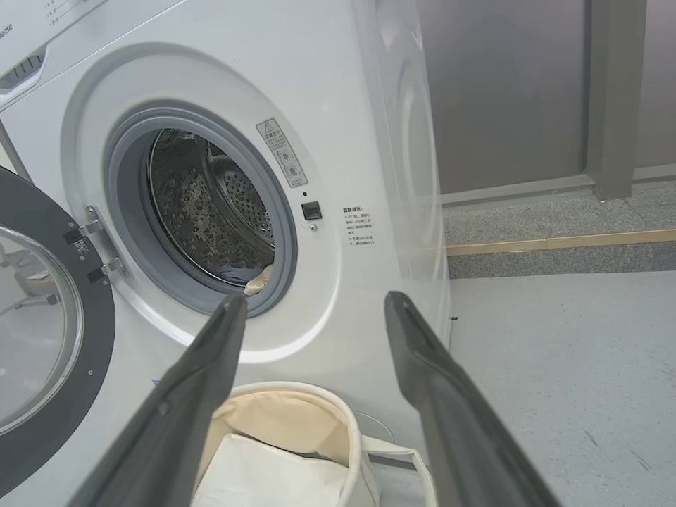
Prompt: depth from camera for the point at x=571, y=470
Use inches.
Response: 21.3 inches.

Prompt: how far the point at x=615, y=191 from the point at x=474, y=251
Use inches.
Response: 18.5 inches.

Prompt: Measure the straight-line distance from the point at x=585, y=411 to the point at x=286, y=253. Use inches.
Response: 23.6 inches.

Prompt: What's the z-distance of the point at x=585, y=411 from the camera, in inches?
Response: 24.6 inches.

Prompt: How far apart are the point at x=633, y=132 and the point at x=571, y=470 in real space, point to point, in inches?
Response: 36.9 inches.

